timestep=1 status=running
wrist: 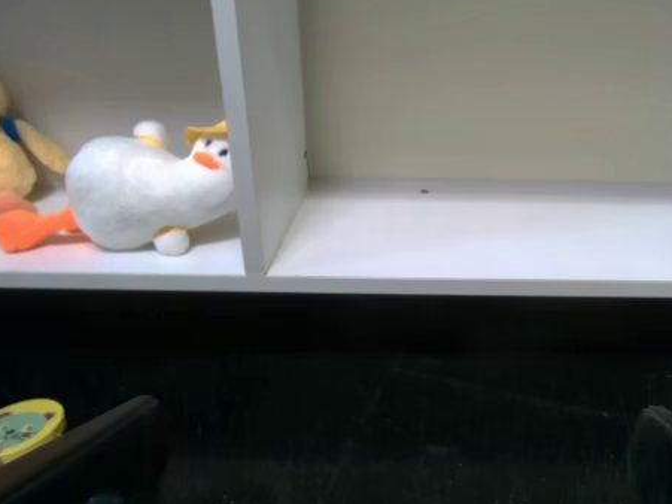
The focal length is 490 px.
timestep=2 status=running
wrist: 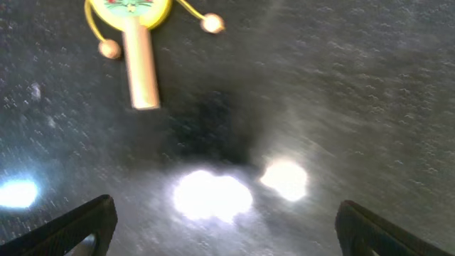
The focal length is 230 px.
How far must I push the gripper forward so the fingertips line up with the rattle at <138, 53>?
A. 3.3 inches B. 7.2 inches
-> A. 3.3 inches
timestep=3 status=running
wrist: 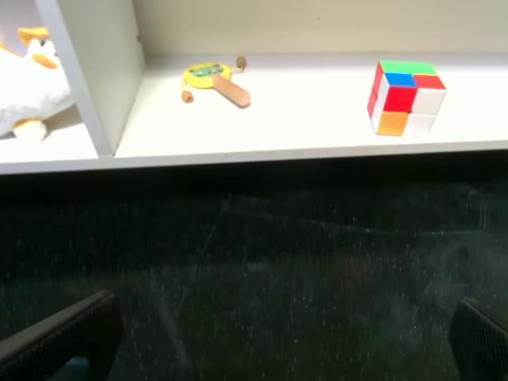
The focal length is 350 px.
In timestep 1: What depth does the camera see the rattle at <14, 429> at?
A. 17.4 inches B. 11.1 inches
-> B. 11.1 inches
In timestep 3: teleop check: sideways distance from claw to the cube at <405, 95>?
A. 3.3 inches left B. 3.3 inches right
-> B. 3.3 inches right
